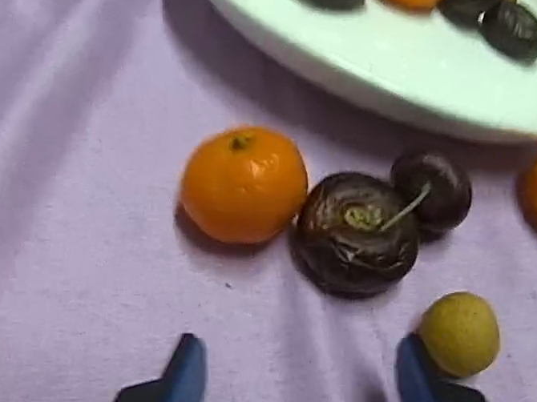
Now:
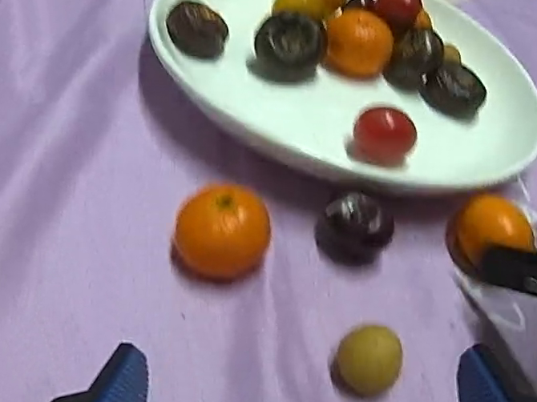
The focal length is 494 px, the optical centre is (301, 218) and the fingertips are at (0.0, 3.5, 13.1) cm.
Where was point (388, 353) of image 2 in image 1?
[484, 326]
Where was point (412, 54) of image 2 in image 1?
out of view
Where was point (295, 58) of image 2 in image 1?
out of view
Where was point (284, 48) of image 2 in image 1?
out of view
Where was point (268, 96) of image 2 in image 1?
[315, 21]
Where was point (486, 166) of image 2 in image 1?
out of view
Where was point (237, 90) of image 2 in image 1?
[282, 12]
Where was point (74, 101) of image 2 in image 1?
[86, 21]
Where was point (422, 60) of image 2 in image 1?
out of view
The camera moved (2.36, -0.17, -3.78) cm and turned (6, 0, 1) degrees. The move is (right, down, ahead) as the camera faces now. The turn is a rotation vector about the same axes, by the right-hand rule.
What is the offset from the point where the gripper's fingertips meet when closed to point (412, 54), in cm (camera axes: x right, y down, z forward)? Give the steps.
Same point in image 1: out of view, so can't triangulate
Depth by eye ≈ 29.2 cm
Right of the camera ≈ 7.0 cm
Down from the camera ≈ -10.3 cm
Offset = (right, down, depth) − fingertips = (7.0, -10.3, 29.2) − (0.0, 3.5, 13.1) = (7.0, -13.8, 16.1) cm
Between the fingers? no
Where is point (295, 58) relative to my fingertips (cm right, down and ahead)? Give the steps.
Same point in image 1: out of view, so can't triangulate
Depth by eye ≈ 27.4 cm
Right of the camera ≈ -0.3 cm
Down from the camera ≈ -9.3 cm
Offset = (right, down, depth) − fingertips = (-0.3, -9.3, 27.4) − (0.0, 3.5, 13.1) = (-0.3, -12.8, 14.3) cm
Between the fingers? no
